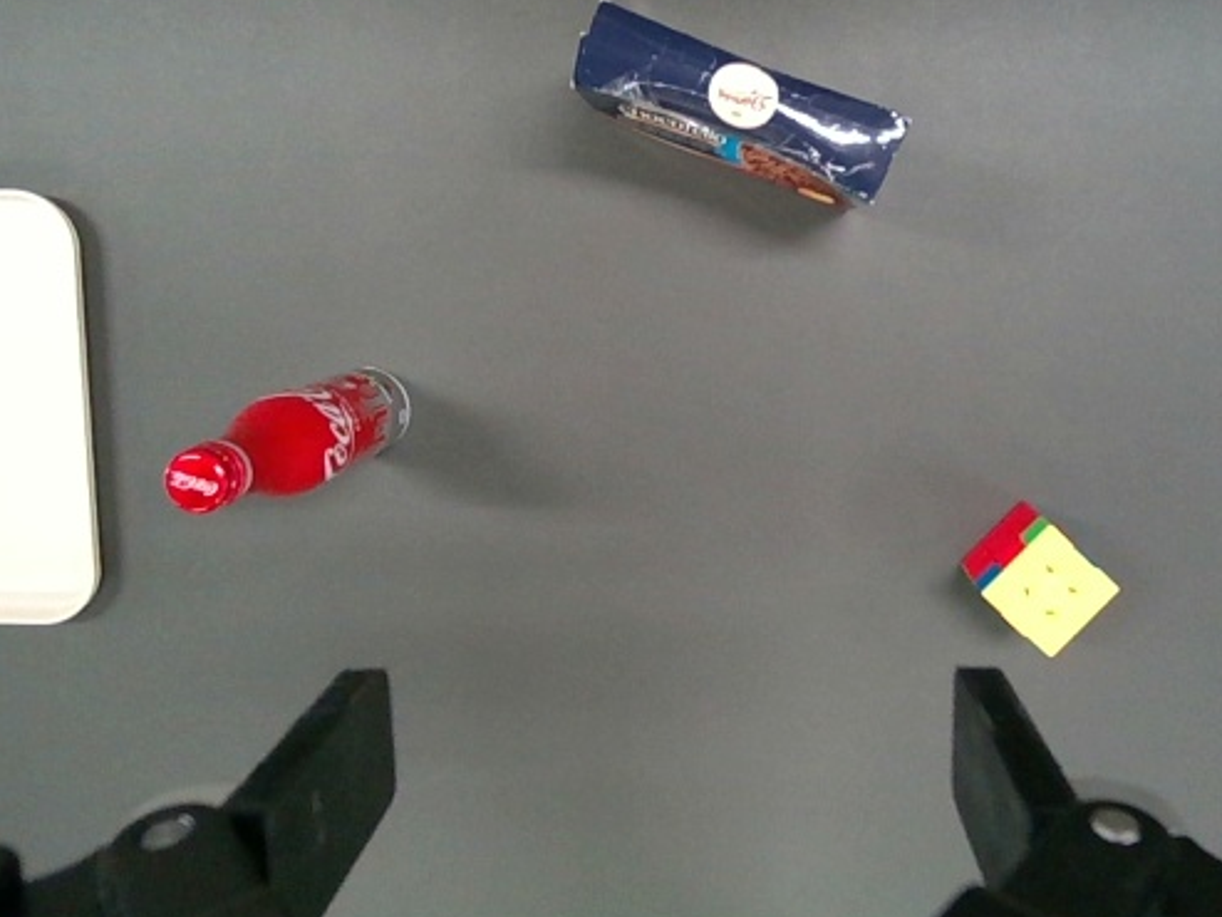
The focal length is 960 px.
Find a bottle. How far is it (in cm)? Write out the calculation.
Pixel: (291, 442)
Opposite edges: (271, 395), (303, 491)
Size in the image = sqrt((303 - 271)^2 + (491 - 395)^2) = 101 px
Physical size ≈ 5.0 cm
Distance from the camera = focal length * physical size / size in the image = 960 * 5.0 / 101 = 47.5 cm
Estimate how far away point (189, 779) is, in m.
0.61
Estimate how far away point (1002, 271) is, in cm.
57.2
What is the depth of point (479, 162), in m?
0.57
